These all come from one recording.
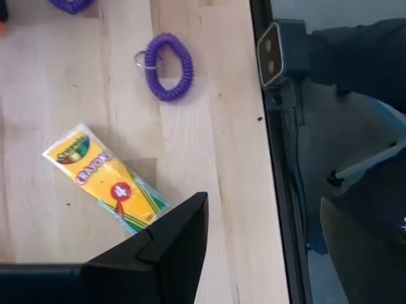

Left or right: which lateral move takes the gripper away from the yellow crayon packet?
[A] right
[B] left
A

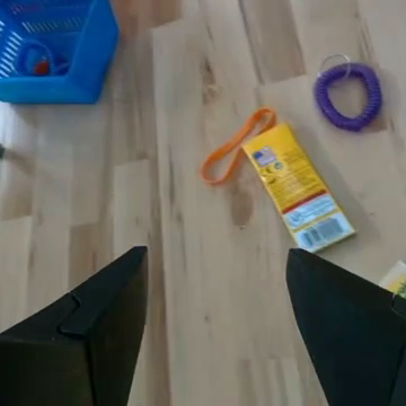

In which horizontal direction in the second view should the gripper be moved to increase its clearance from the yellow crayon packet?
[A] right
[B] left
B

